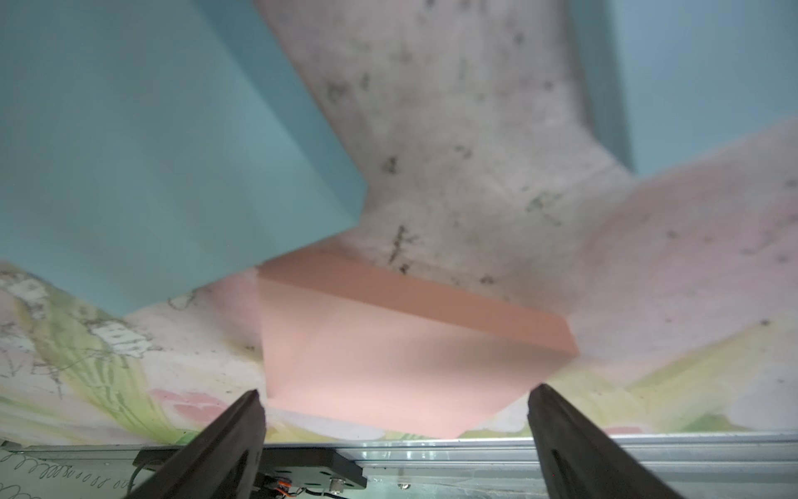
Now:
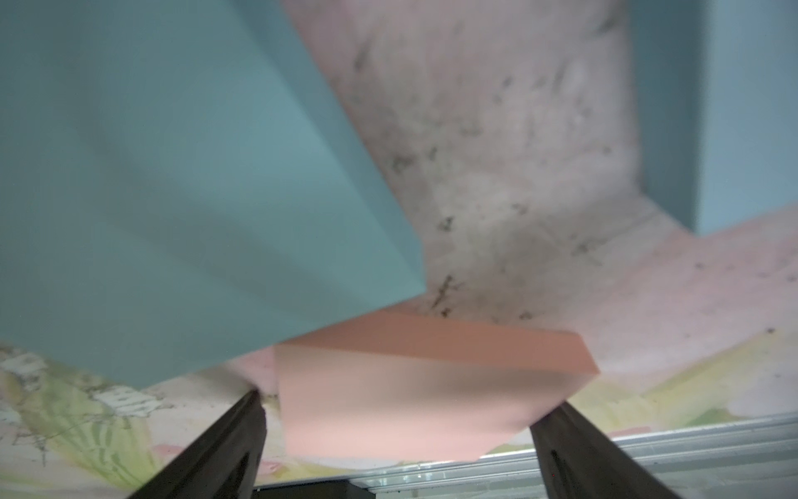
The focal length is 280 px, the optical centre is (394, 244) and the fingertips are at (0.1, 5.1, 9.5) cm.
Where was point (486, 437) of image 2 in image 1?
[466, 413]
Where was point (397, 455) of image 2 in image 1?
[381, 425]
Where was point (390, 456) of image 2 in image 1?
[373, 425]
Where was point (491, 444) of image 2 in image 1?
[470, 422]
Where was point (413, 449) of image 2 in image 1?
[396, 419]
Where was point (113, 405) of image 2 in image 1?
[109, 342]
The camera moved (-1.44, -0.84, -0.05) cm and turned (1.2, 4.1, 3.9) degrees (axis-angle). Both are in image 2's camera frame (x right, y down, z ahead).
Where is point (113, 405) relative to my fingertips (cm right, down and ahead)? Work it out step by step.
Same point in image 1: (109, 342)
Lens distortion: small
Corrected for the turn = (109, 342) rotated by (-1.2, -4.1, -3.9) degrees = (71, 379)
Parallax in x = 71 − 113 = -42 px
Pixels from centre = 71 − 394 = -323 px
Depth = (focal length × move right − pixels from centre × move ahead) ÷ parallax = (280 × (-1.44) − (-323) × (-0.05)) ÷ (-42) = (-403.2 − 16.15) ÷ (-42) = -419.35 ÷ (-42) = 10.0 cm
Right of the camera ≈ -10.1 cm
Down from the camera ≈ 5.4 cm
From the fingertips = (right, down, depth) − fingertips = (-10.1, 5.4, 10.0) − (0.1, 5.1, 9.5) = (-10.2, 0.3, 0.5) cm
If I closed now, would that point be between the fingertips? no
